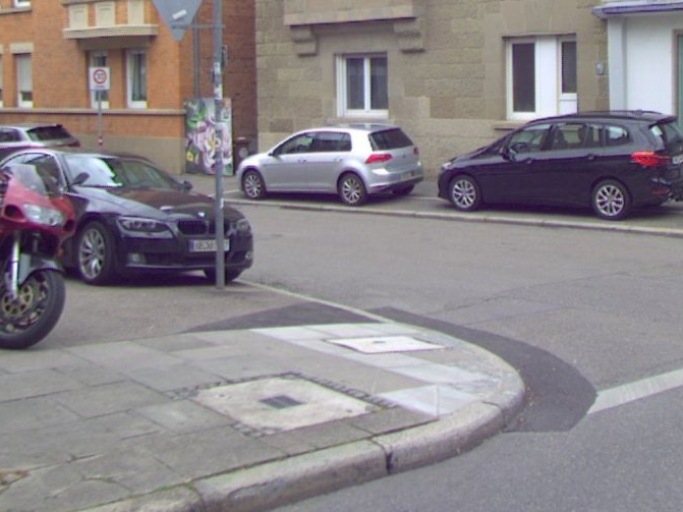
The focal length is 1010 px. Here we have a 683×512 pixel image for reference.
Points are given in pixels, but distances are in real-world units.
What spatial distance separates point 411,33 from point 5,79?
653 inches

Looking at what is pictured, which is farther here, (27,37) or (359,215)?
(27,37)

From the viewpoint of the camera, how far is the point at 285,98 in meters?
24.6

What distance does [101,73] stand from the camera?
85.7 feet

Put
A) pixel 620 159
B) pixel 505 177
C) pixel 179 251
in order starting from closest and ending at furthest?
1. pixel 179 251
2. pixel 620 159
3. pixel 505 177

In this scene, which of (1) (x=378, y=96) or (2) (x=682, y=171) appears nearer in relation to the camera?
(2) (x=682, y=171)

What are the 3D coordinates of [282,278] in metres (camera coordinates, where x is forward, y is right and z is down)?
(11.26, -0.65, 0.23)

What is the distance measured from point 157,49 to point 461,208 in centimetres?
1277

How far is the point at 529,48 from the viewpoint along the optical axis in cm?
2037

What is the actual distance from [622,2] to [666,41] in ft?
3.56

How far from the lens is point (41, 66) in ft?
102

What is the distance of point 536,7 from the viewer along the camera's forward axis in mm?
19847

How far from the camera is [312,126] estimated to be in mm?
19945

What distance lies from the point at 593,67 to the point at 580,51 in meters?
0.42

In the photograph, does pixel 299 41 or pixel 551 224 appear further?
pixel 299 41

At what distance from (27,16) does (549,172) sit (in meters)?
20.6

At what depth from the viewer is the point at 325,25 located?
23.2m

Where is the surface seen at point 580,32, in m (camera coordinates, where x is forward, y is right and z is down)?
(19.37, 4.68, -4.19)

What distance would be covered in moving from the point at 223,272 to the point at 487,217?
818 centimetres

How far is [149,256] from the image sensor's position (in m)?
9.82

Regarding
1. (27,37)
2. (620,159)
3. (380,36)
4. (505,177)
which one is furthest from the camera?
(27,37)

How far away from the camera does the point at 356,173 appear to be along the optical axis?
19.2 meters

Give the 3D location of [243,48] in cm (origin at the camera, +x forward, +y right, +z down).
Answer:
(2872, -284, -575)
